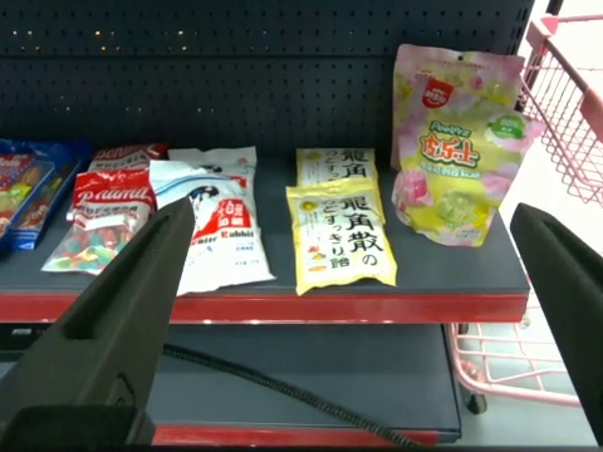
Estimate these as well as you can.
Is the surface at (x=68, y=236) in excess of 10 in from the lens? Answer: Yep.
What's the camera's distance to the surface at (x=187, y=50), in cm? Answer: It's about 60 cm away.
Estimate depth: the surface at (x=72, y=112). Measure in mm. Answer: Approximately 690 mm.
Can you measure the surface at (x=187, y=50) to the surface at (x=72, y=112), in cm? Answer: That's roughly 23 cm.
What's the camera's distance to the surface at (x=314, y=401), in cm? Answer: It's roughly 78 cm from the lens.
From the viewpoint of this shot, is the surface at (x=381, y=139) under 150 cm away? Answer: Yep.
